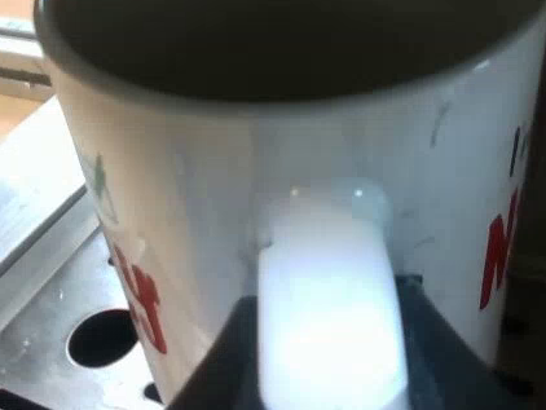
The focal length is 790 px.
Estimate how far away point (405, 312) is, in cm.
9.5
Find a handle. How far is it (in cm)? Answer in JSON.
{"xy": [331, 347], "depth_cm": 8.4}
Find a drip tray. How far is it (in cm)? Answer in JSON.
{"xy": [58, 392], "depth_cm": 19.3}
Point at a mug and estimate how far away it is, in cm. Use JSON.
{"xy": [294, 62], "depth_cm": 17.4}
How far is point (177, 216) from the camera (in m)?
0.111
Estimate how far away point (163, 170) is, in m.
0.106
